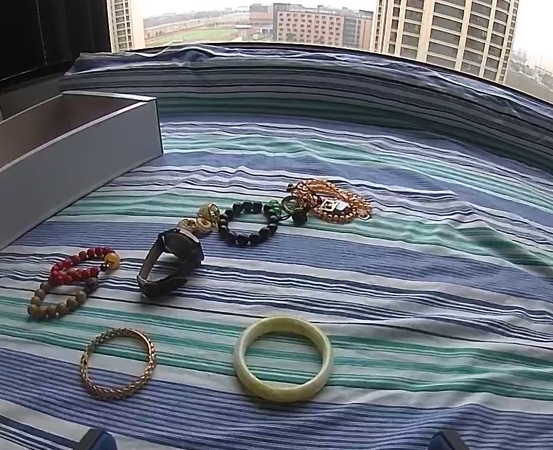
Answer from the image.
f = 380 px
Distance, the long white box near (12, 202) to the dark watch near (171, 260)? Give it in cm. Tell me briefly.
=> About 22.7 cm apart.
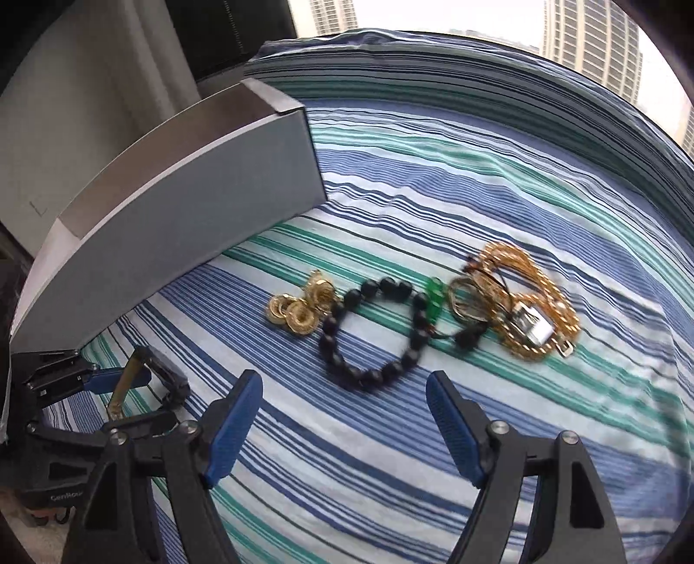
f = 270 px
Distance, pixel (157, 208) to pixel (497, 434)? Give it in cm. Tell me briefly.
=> About 24.6 cm apart.
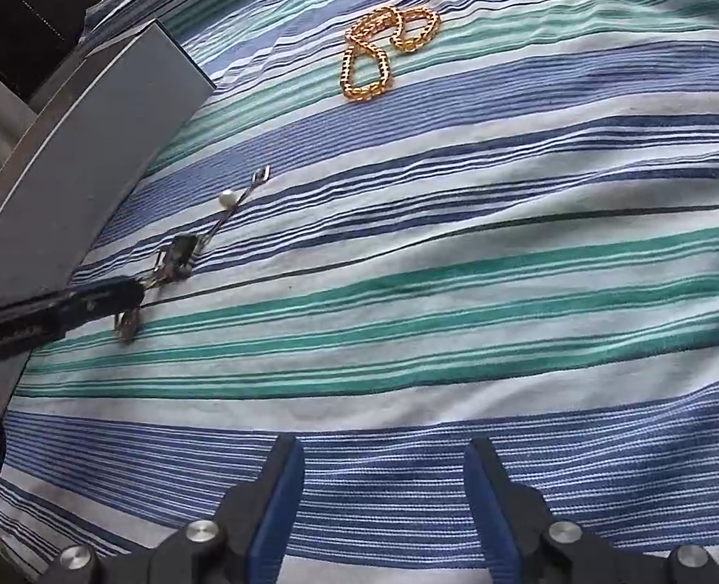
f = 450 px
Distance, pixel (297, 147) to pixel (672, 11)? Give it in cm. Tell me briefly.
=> About 25.6 cm apart.
